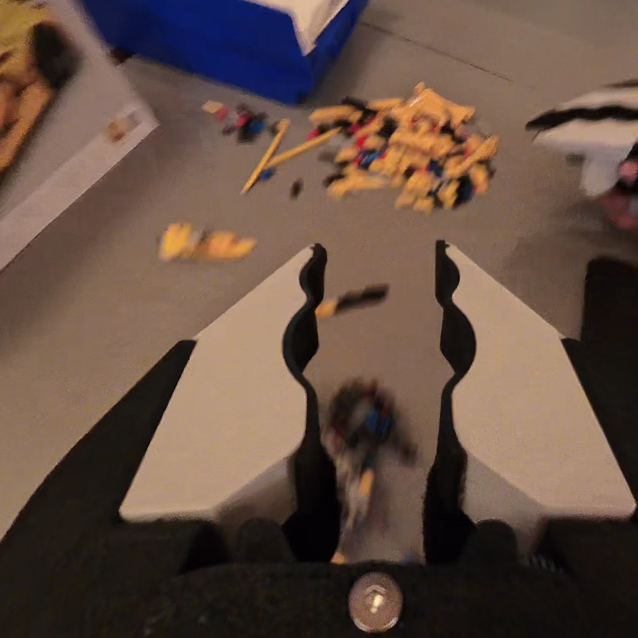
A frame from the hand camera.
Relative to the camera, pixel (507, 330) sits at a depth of 3.6 in.
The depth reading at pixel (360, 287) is 14.1 in.
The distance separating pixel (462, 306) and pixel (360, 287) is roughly 10.2 in.
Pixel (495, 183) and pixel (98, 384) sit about 14.8 in from each other.
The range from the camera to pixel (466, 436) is 2.8 in.
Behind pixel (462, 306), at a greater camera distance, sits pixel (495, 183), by 12.6 in.
